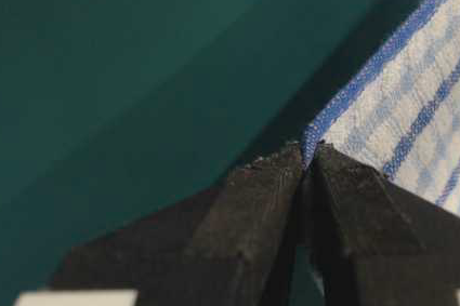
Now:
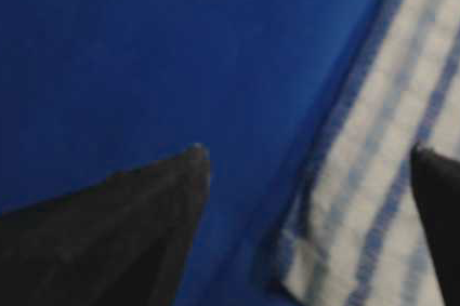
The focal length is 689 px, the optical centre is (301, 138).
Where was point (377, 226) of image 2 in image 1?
out of view
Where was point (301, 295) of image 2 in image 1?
out of view
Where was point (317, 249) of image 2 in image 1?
out of view
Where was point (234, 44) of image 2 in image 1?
out of view
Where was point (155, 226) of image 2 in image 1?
on the gripper
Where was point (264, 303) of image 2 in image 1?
out of view
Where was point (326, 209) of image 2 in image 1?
out of view
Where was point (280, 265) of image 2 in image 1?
out of view
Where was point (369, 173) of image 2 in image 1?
out of view
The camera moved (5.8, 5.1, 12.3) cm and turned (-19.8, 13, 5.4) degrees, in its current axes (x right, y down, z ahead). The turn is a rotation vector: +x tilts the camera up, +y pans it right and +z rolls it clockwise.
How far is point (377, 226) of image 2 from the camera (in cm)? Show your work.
In image 1: out of view, so can't triangulate
Depth by eye ≈ 20.9 cm
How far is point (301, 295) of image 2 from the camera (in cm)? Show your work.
In image 1: out of view, so can't triangulate
Depth by eye ≈ 20.0 cm
